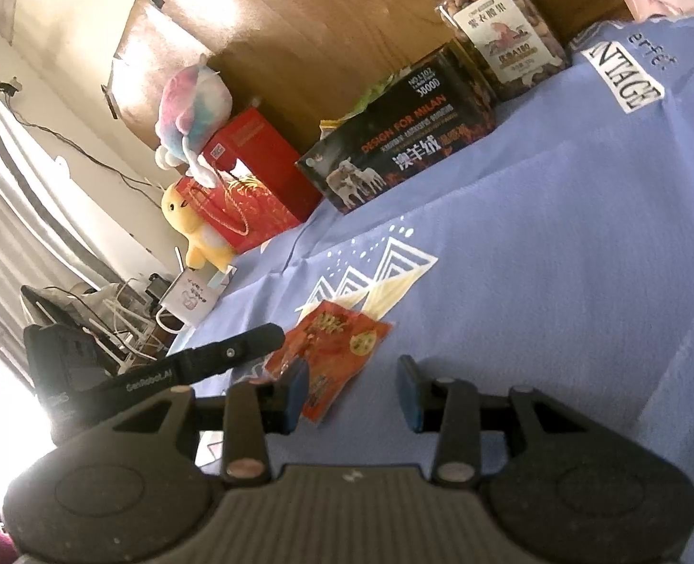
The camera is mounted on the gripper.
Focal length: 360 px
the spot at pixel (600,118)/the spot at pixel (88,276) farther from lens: the spot at pixel (88,276)
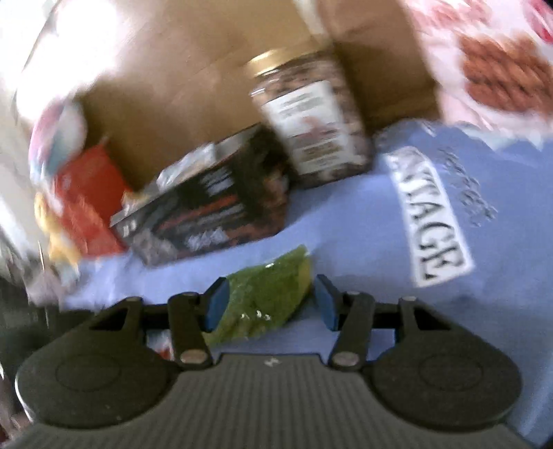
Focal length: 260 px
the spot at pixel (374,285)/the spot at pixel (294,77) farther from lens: the spot at pixel (294,77)
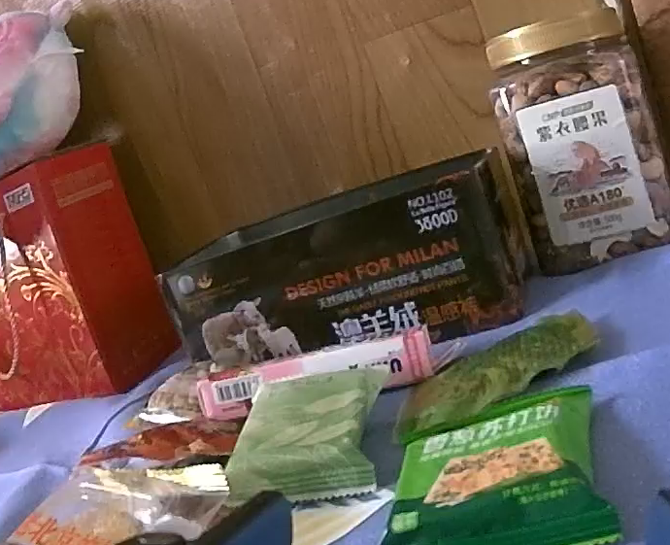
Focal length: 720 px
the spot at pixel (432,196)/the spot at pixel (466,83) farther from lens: the spot at pixel (466,83)
